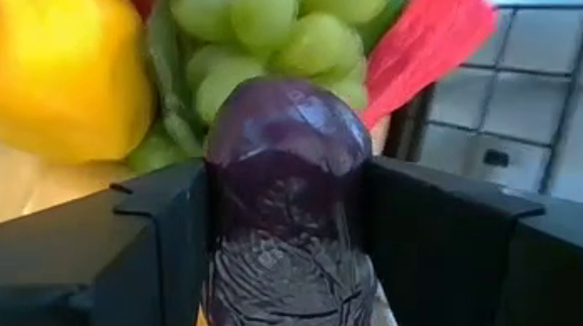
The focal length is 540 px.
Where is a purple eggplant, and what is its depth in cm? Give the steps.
Position in the image: (290, 280)
Edges: (216, 233), (359, 233)
Span in the image = 359 − 216 = 143 px
True span ≈ 2.6 cm
Depth = focal length × true span ÷ span in the image = 540 × 2.6 ÷ 143 = 9.8 cm
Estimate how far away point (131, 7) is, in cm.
14.8
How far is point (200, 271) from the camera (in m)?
0.090
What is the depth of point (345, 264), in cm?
9.8
